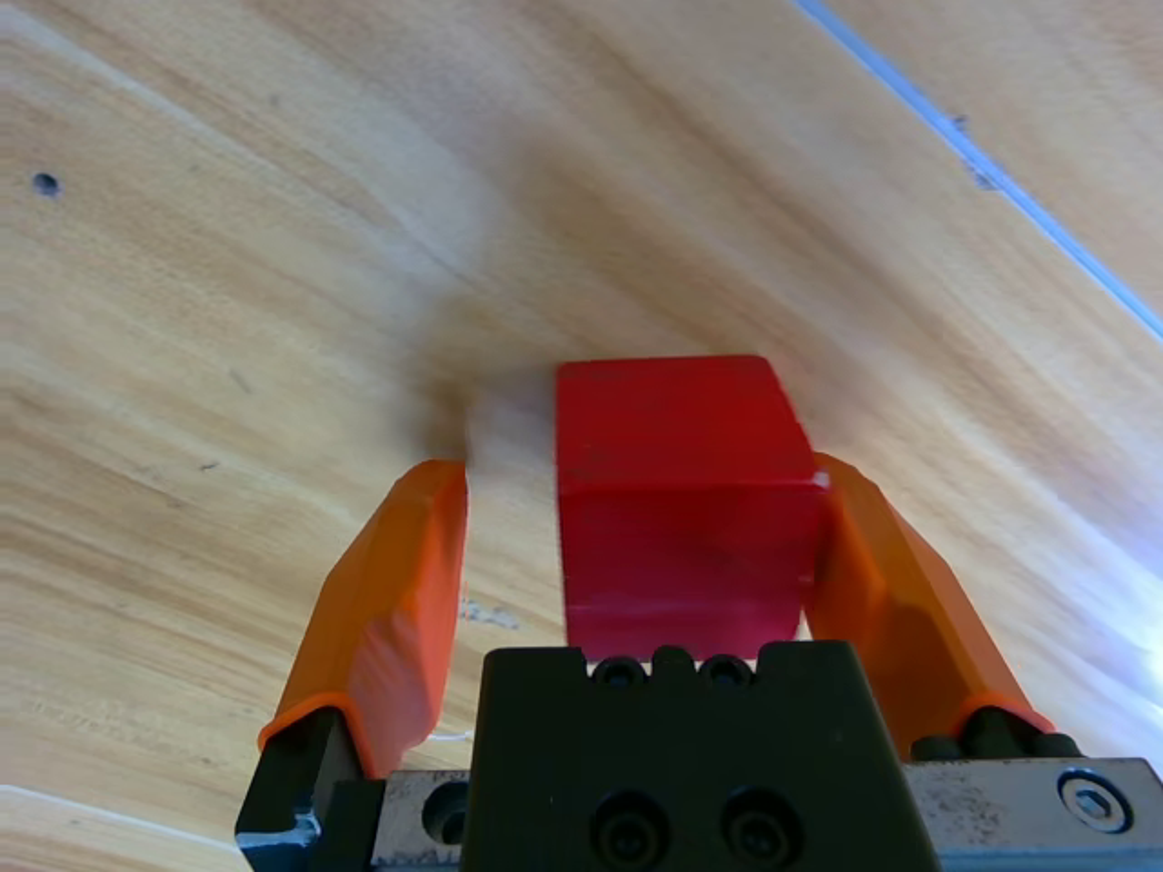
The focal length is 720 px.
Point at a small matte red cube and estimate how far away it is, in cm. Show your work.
Location: (687, 482)
Opposite edges: (560, 511), (821, 504)
Apparent span = √((821 − 560)² + (511 − 504)²) = 261 px
True span ≈ 3.8 cm
Distance from the camera = focal length × true span ÷ apparent span = 720 × 3.8 ÷ 261 = 10.5 cm
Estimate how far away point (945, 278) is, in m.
0.129
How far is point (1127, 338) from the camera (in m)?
0.137
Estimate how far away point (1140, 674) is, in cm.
19.6
